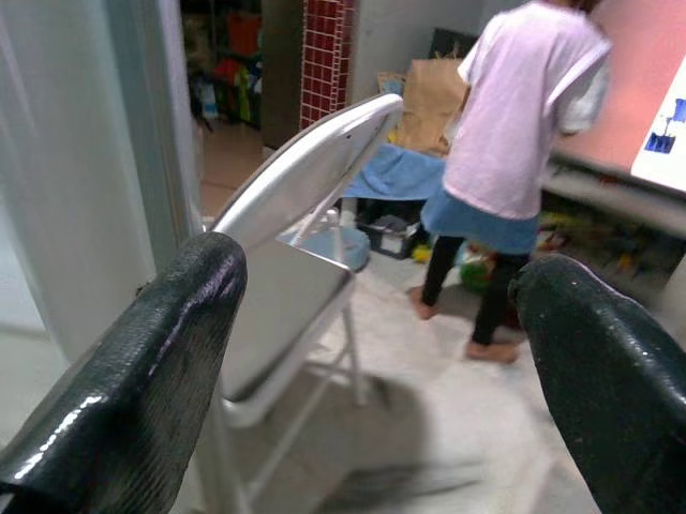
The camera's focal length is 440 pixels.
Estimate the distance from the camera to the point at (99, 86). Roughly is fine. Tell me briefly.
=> Depth: 273 millimeters.
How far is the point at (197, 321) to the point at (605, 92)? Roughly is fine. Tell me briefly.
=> Approximately 1090 millimeters.
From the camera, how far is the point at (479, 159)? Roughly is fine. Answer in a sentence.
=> I'd say 1033 millimeters.
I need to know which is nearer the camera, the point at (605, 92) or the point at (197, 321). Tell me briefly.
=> Going with the point at (197, 321).
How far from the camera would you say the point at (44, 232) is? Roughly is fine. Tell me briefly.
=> Approximately 274 millimeters.
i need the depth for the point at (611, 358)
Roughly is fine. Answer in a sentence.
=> That's 68 millimeters.
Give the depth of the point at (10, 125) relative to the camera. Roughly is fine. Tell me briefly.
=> Approximately 238 millimeters.
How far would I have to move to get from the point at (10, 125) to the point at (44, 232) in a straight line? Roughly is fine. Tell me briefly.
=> Looks like 69 millimeters.
